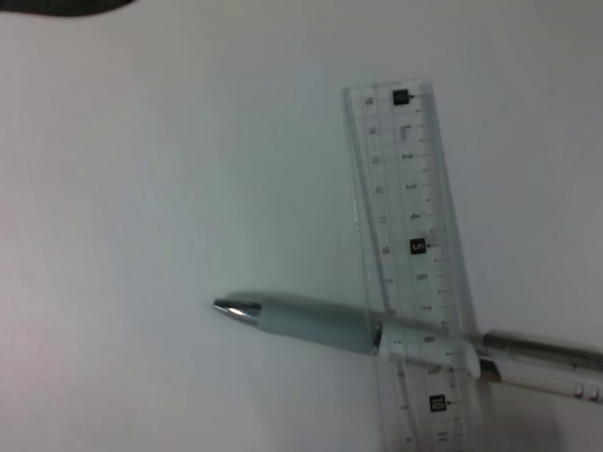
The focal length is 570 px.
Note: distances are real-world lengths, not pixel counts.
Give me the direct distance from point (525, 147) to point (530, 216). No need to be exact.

I get 1 inch.

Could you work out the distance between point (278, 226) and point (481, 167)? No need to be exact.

I get 3 inches.

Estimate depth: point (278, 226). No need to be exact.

I'd estimate 8 inches.

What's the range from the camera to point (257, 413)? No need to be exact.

I'd say 8 inches.

